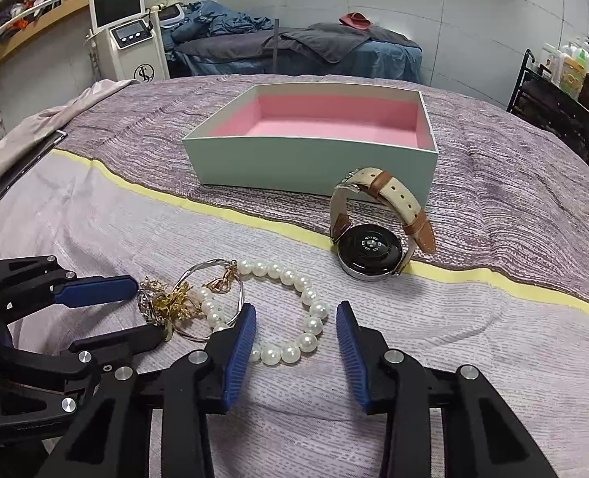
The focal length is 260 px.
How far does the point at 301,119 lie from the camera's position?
0.952 feet

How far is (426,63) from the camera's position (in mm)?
970

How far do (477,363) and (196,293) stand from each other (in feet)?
0.515

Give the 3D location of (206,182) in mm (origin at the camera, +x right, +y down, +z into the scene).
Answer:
(-79, -51, 221)

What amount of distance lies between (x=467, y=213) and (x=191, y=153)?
226 mm

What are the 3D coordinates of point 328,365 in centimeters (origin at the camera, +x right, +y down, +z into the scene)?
(1.5, 5.7, 10.6)

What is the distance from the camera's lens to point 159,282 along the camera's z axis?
147 mm

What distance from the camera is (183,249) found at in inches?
6.72

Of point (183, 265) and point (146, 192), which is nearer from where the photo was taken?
point (183, 265)

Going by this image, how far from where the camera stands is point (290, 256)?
157mm

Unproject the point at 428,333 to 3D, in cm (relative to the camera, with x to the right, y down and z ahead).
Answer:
(6.6, 4.6, 10.9)

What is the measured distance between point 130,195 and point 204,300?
17.1 centimetres

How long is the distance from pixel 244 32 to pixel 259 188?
1.726 metres

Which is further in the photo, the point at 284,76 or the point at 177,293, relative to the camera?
the point at 284,76

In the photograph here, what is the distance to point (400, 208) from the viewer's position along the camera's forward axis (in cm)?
10.8

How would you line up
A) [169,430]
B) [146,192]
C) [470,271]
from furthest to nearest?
[146,192] > [470,271] > [169,430]

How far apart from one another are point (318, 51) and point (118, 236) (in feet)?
2.771

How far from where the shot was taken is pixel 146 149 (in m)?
0.286

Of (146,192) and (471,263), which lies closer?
(471,263)

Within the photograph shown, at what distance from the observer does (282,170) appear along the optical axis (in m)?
0.185

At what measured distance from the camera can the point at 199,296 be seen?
0.456 ft

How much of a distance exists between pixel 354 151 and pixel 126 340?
17.0 centimetres

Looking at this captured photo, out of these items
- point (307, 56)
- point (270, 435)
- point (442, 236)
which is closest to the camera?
point (270, 435)
